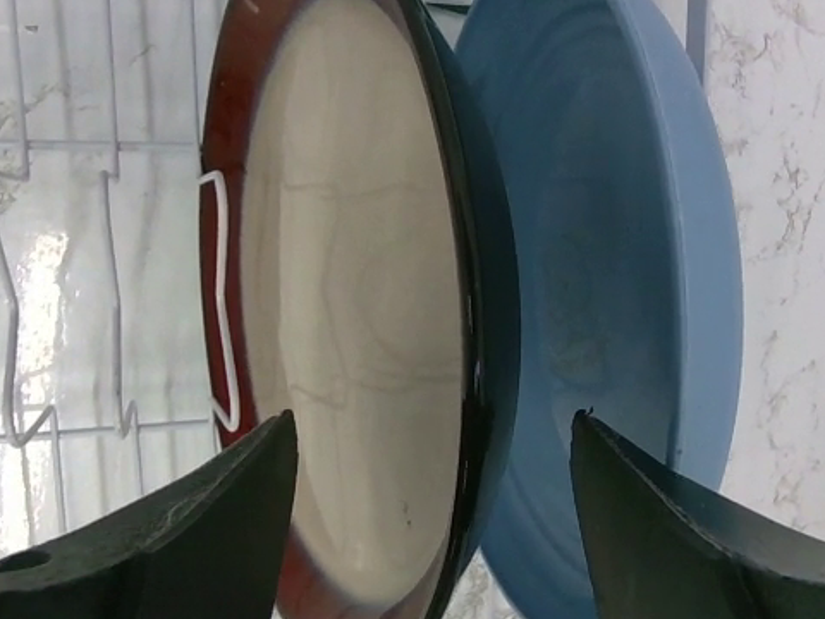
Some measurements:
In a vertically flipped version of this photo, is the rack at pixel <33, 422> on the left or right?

Left.

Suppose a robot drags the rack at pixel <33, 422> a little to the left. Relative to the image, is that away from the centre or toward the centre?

Away from the centre.

